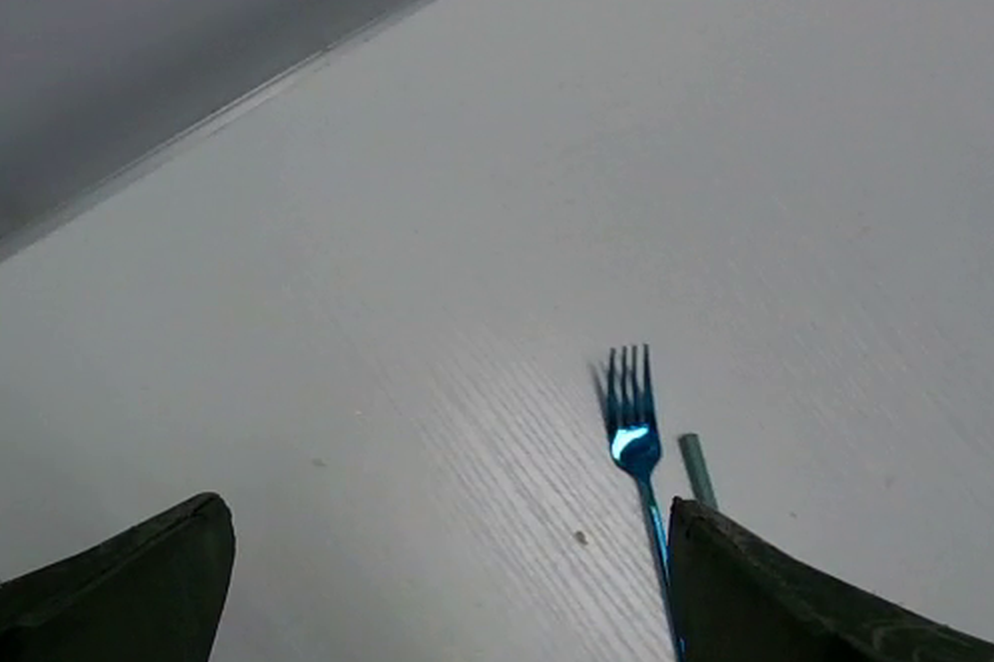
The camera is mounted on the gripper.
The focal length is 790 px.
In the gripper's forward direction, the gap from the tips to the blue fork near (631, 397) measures 6 in.
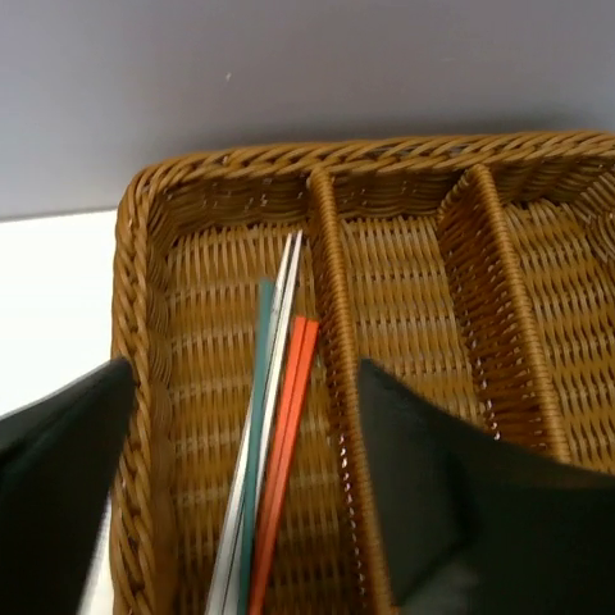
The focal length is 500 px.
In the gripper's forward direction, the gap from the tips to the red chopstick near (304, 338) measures 3 in.
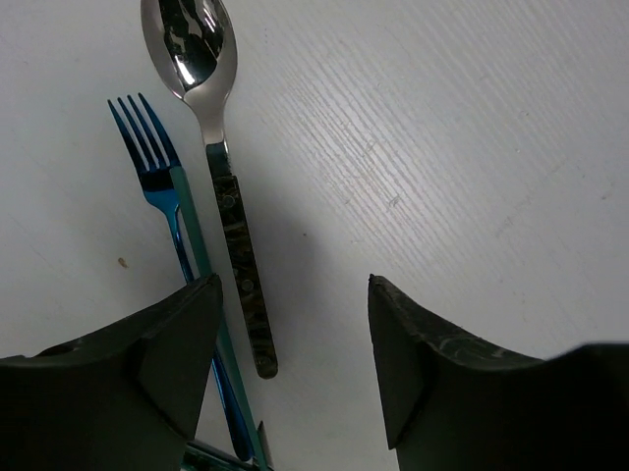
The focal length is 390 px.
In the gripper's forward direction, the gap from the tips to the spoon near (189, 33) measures 4 in.
